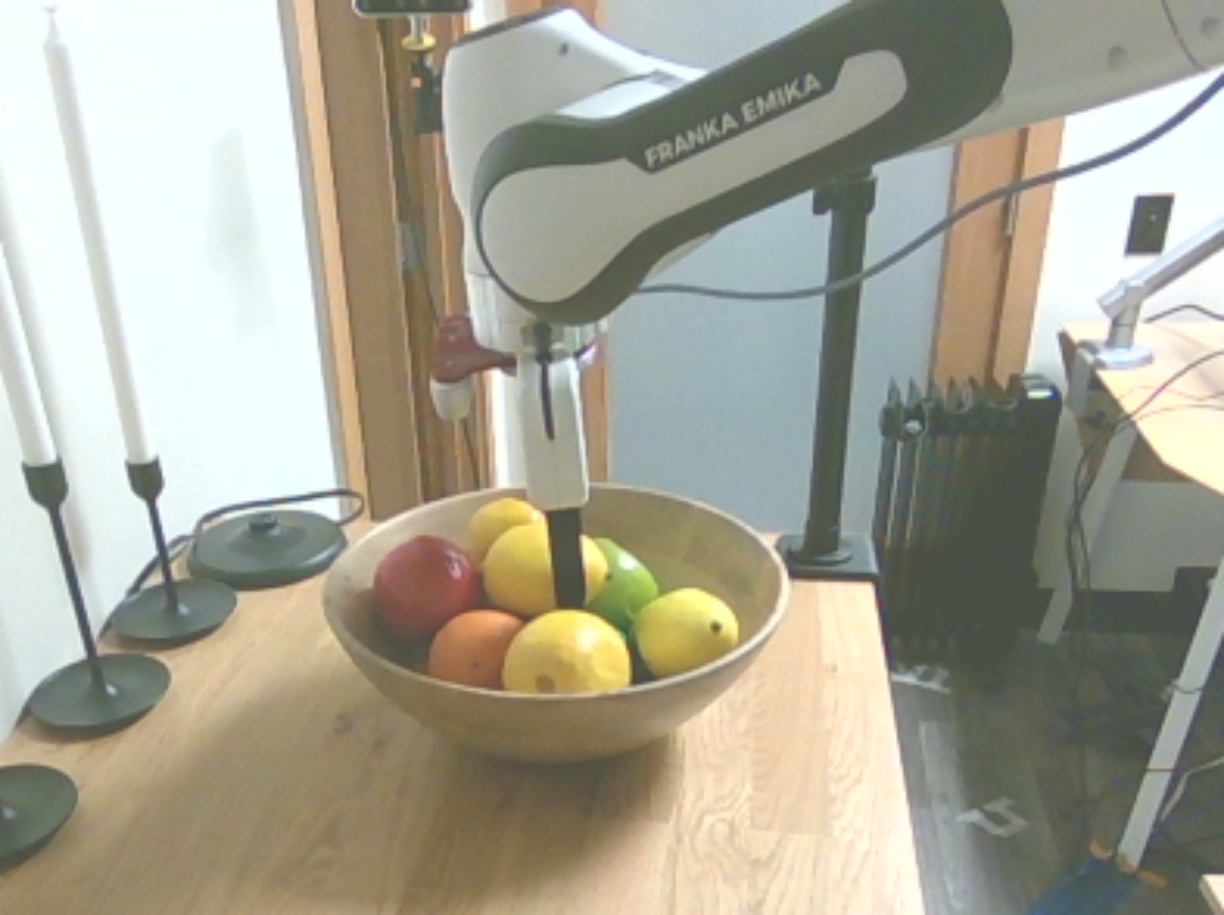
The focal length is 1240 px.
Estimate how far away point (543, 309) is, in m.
0.61
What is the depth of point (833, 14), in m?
0.50
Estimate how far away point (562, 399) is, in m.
0.70
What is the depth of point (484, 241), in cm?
60.3
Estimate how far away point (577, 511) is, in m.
0.77
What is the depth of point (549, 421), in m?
0.69
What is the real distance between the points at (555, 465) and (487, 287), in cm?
11.3
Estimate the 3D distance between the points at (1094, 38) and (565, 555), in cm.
40.9
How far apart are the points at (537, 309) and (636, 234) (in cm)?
6.7
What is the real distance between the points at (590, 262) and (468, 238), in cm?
16.5
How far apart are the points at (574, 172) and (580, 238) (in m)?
0.03
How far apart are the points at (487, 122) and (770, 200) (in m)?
0.20
